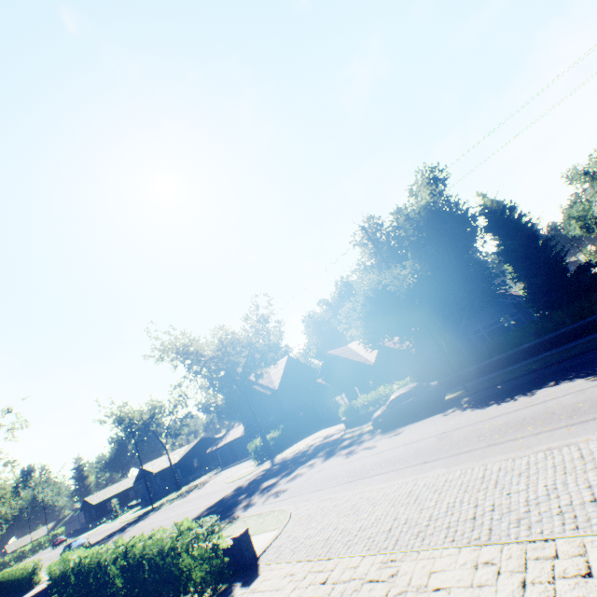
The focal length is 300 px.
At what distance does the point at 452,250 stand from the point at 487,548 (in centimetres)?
1696

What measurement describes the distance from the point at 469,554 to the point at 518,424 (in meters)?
5.82

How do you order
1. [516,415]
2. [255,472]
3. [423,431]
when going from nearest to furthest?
[516,415], [423,431], [255,472]

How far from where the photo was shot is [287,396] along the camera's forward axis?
4416 cm

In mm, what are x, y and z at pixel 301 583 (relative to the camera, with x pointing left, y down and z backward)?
(-77, 6731, -7051)

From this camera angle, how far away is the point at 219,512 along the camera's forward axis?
61.8 feet

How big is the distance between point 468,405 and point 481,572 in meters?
11.1

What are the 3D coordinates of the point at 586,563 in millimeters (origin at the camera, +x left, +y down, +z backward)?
(-4011, 3699, -4160)

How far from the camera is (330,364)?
124 feet

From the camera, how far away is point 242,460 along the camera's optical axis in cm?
4744

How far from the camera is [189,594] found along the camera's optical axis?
9.45 metres

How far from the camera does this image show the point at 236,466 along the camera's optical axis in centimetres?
4175

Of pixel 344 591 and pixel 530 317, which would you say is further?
pixel 530 317

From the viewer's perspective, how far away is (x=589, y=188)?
259 feet

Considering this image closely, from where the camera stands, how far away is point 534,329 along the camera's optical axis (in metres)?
17.7

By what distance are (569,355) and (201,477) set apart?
195 ft

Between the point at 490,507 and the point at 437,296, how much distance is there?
1621 centimetres

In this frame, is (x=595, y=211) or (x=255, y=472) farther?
(x=595, y=211)

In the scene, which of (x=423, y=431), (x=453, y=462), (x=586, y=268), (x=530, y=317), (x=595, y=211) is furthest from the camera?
(x=595, y=211)

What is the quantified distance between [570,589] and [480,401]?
11522 millimetres

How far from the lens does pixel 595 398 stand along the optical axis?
8.71m

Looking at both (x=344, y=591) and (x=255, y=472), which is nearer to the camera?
(x=344, y=591)

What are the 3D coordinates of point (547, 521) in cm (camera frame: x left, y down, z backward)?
(-433, 389, -520)
